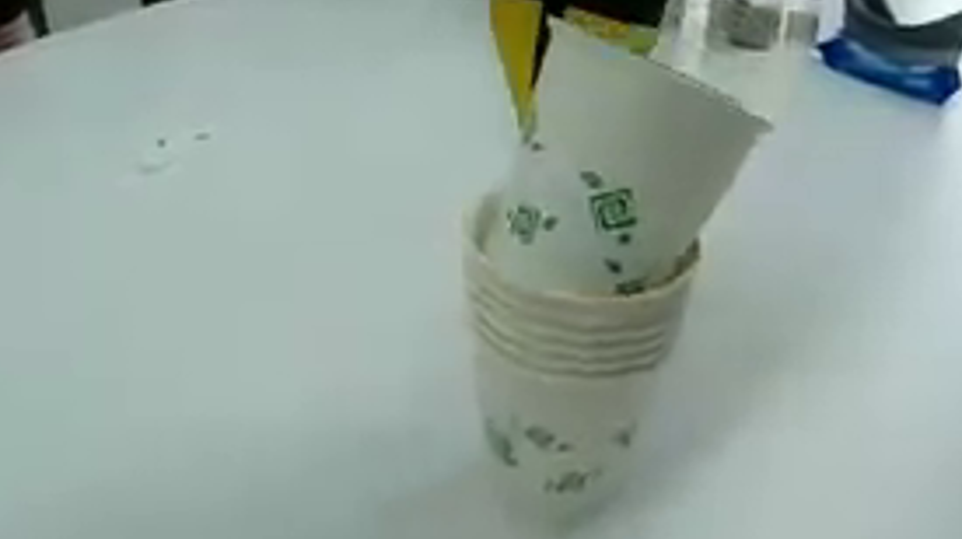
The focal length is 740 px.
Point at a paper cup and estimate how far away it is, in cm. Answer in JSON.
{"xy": [634, 152], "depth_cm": 18.8}
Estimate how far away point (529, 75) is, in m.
0.23
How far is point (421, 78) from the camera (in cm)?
68.8
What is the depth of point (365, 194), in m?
0.49
